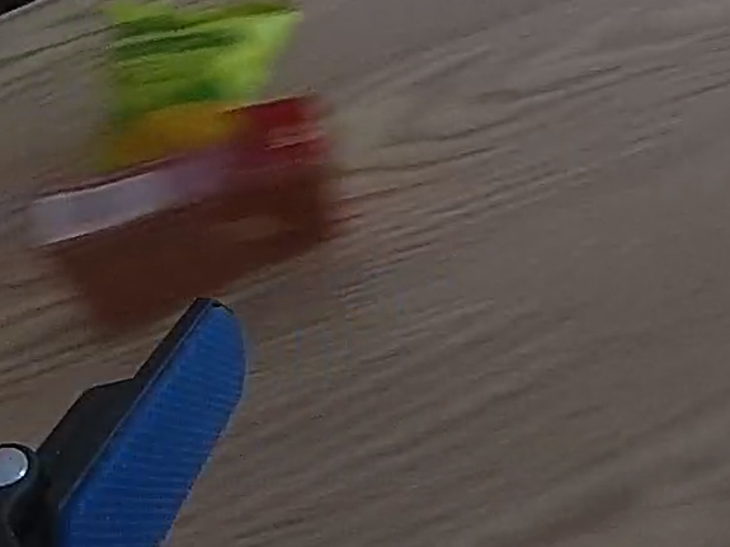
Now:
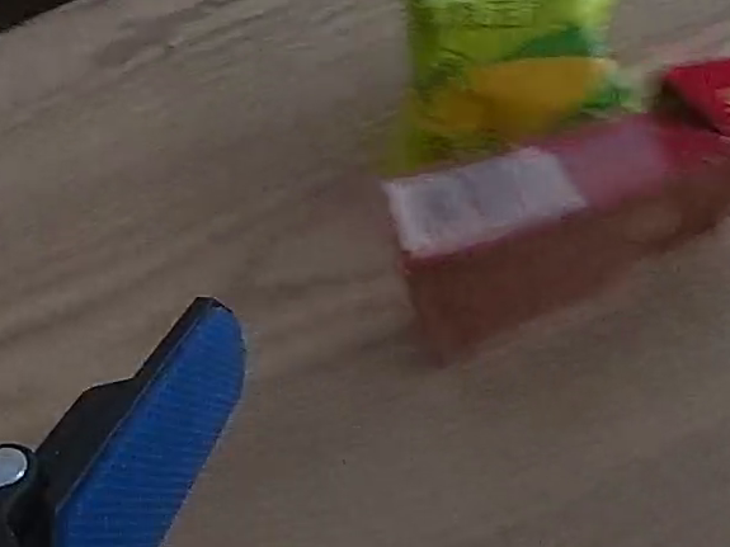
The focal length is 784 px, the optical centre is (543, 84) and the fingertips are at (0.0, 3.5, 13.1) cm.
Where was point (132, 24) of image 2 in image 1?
out of view
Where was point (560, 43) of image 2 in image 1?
[201, 91]
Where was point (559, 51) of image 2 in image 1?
[200, 97]
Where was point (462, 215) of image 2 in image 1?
[90, 220]
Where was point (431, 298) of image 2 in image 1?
[90, 286]
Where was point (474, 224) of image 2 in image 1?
[92, 226]
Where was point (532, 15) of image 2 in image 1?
[180, 70]
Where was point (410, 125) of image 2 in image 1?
[102, 157]
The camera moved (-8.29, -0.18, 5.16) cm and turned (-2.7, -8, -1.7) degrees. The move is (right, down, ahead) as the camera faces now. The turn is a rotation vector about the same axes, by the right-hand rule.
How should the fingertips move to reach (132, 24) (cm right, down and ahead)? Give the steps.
In image 1: out of view, so can't triangulate
Depth ~ 30.4 cm
Right of the camera ~ -17.7 cm
Down from the camera ~ -2.6 cm
Offset = (right, down, depth) - fingertips = (-17.7, -2.6, 30.4) - (0.0, 3.5, 13.1) = (-17.7, -6.1, 17.3) cm
Is that point where the fingertips would close? no
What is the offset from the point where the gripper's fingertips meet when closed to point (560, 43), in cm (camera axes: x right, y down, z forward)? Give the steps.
In image 1: (201, 91)
Lens distortion: too large to triangulate
Depth ~ 20.9 cm
Right of the camera = (x - centre x) * depth / focal length = (560 - 543) * 20.9 / 784 = 0.5 cm
Down from the camera = (y - centre y) * depth / focal length = (43 - 84) * 20.9 / 784 = -1.1 cm
Offset = (right, down, depth) - fingertips = (0.5, -1.1, 20.9) - (0.0, 3.5, 13.1) = (0.5, -4.6, 7.8) cm
Is that point where the fingertips would close? no
